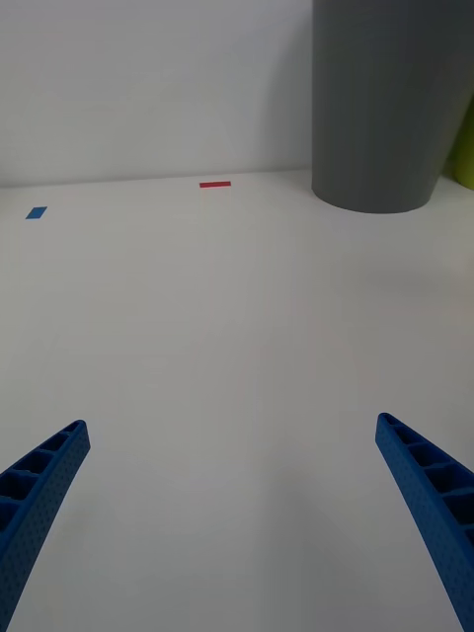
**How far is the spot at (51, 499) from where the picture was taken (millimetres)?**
114 mm, roughly.

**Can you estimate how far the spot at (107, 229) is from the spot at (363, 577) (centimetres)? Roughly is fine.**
43 cm or so.

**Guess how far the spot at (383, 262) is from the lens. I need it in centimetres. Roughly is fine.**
39 cm.

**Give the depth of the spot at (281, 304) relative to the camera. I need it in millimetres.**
334 mm, roughly.

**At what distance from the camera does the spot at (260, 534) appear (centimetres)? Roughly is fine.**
Maybe 18 cm.

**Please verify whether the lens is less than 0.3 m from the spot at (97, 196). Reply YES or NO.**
NO

